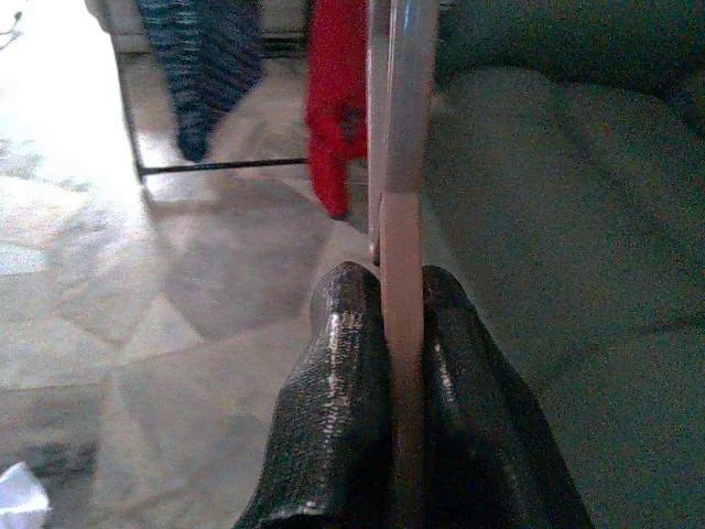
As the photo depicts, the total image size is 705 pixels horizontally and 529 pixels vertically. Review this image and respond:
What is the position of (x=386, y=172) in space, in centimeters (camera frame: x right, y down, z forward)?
(0.6, -1.6, 8.1)

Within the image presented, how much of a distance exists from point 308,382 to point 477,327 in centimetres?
2.7

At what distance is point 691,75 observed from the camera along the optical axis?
2.774ft

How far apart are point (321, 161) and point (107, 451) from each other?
57.1 cm

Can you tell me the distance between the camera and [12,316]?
0.810m

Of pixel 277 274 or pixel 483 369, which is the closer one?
pixel 483 369

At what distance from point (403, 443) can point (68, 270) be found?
1.001m

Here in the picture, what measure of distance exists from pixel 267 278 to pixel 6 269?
1.686ft

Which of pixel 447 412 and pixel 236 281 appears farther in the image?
pixel 236 281

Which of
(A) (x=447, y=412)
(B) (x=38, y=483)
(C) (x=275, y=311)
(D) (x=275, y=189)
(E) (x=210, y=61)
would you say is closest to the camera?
(A) (x=447, y=412)

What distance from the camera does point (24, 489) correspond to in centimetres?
62.3

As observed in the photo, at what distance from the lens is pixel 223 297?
0.866 m

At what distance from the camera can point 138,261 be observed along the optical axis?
2.992ft

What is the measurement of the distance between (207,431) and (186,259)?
372mm

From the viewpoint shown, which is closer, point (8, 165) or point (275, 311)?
point (275, 311)

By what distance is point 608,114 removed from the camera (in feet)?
2.640

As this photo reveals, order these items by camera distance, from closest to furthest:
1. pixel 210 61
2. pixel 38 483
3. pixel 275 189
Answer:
pixel 210 61
pixel 38 483
pixel 275 189

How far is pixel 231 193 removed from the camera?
3.534 ft

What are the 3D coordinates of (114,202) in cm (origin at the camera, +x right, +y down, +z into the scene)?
(-55.3, -13.6, 103.1)

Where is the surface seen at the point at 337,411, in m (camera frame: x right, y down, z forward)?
(-0.002, 0.019, 0.056)

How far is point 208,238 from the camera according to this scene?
0.966 m

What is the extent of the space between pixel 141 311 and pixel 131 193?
0.362m

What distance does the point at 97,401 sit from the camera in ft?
2.357
